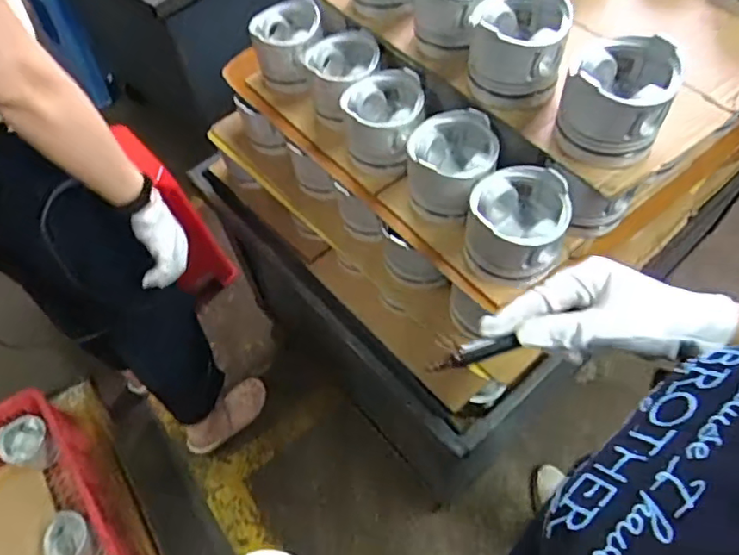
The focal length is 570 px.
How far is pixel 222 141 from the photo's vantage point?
0.959 meters

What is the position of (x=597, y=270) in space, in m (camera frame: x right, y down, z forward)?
(0.159, -0.005, 0.396)

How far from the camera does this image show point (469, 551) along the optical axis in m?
1.296

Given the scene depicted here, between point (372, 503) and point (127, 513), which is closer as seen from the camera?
point (127, 513)

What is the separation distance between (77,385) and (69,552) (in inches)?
15.58

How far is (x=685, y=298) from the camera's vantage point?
398 mm

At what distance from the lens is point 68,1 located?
5.980 feet

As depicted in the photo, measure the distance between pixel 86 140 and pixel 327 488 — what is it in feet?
3.323

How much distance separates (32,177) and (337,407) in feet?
3.105

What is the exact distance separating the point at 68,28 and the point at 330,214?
1614 mm

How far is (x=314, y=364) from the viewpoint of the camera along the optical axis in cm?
151.1

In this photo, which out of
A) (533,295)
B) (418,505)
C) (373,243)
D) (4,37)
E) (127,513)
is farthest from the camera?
(418,505)

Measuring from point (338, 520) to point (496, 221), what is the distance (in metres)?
0.983

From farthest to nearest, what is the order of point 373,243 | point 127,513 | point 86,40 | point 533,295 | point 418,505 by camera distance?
point 86,40 > point 418,505 > point 127,513 > point 373,243 > point 533,295

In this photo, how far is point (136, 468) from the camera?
1.522 m

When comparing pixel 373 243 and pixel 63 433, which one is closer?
pixel 373 243

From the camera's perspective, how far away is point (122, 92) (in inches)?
82.66

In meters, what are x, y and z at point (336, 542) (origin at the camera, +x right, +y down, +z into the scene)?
(-0.077, 0.619, 1.323)

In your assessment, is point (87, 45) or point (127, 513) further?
point (87, 45)

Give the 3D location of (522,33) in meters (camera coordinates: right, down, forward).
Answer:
(0.176, -0.282, 0.653)

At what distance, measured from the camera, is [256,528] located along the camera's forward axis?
4.442 feet

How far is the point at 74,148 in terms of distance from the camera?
0.662 metres

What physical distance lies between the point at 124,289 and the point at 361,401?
0.687m
